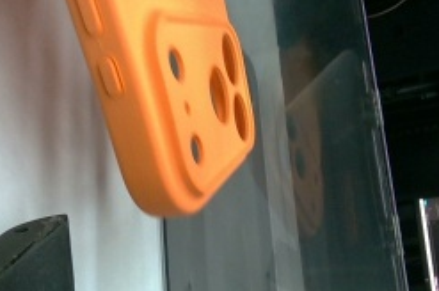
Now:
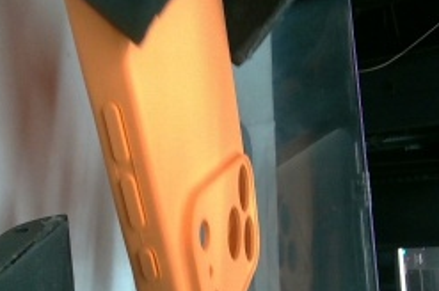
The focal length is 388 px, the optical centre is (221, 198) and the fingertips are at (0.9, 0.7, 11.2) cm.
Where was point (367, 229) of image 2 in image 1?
[380, 149]
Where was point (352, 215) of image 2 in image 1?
[364, 133]
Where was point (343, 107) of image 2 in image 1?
[347, 19]
